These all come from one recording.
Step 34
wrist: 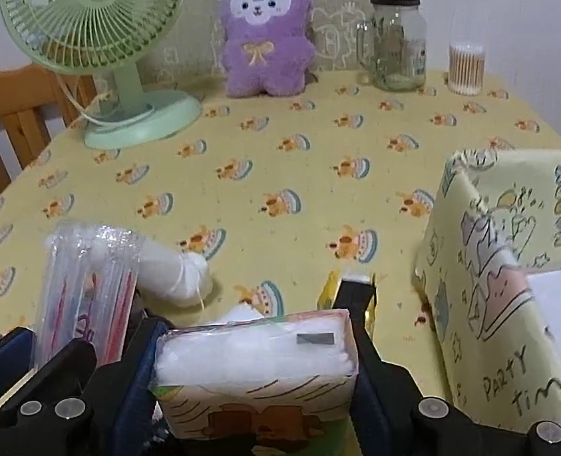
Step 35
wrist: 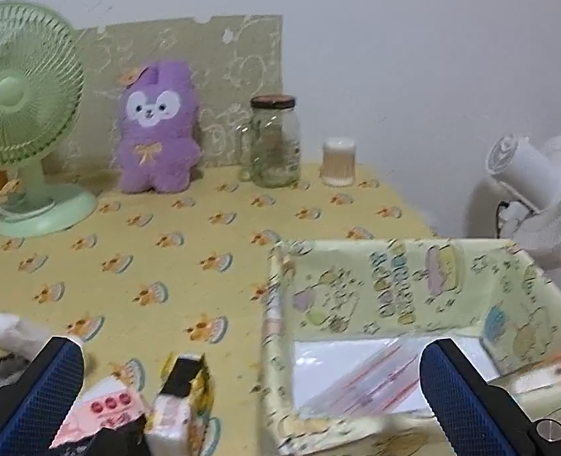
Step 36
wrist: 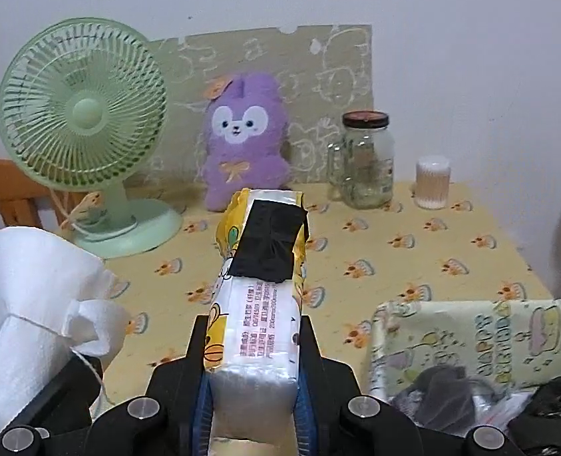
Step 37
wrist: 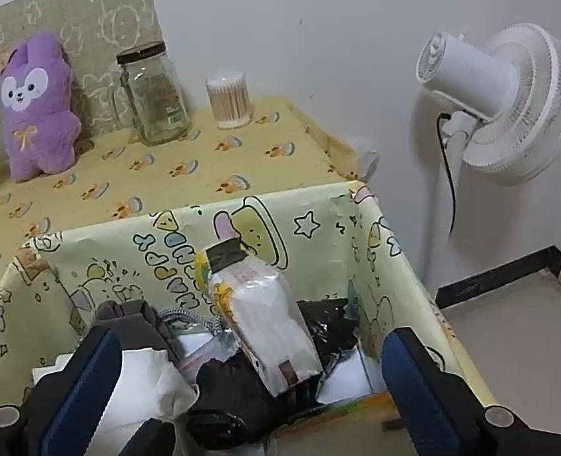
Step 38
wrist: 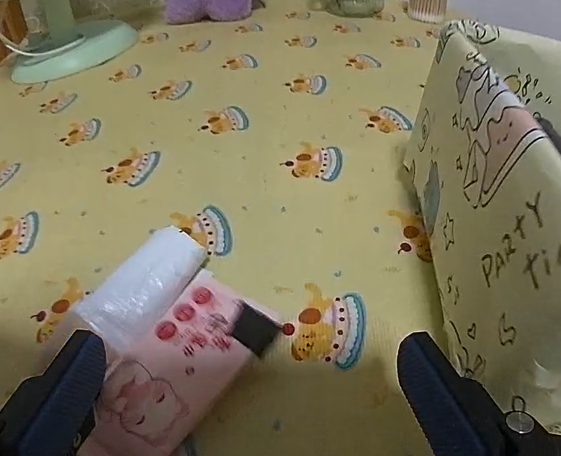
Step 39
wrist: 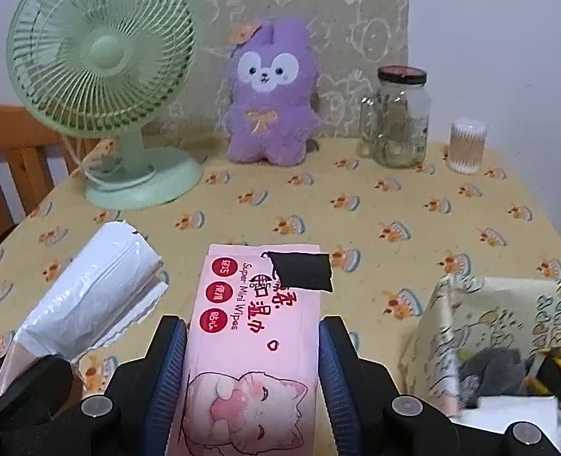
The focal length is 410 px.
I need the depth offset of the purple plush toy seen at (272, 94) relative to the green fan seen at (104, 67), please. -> 18.9 centimetres
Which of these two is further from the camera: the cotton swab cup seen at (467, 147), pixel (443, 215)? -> the cotton swab cup seen at (467, 147)
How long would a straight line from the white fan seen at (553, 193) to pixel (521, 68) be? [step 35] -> 30.1 centimetres
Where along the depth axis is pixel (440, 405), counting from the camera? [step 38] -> 8.6 centimetres
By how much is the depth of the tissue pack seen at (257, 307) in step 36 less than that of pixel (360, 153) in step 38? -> 15.6 centimetres
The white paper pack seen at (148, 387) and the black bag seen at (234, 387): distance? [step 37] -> 4.0 centimetres
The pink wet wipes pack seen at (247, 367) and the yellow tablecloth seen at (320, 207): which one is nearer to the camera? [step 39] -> the pink wet wipes pack
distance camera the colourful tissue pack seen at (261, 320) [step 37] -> 15.0 centimetres
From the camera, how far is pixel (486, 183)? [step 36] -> 73.3 centimetres
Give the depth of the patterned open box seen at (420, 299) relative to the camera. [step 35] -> 30.6 centimetres
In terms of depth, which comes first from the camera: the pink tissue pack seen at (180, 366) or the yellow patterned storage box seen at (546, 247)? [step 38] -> the yellow patterned storage box
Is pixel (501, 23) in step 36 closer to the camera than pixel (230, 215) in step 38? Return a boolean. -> false
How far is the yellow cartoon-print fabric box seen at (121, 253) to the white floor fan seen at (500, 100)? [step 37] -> 61.2 centimetres
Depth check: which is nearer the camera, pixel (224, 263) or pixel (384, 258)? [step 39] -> pixel (224, 263)
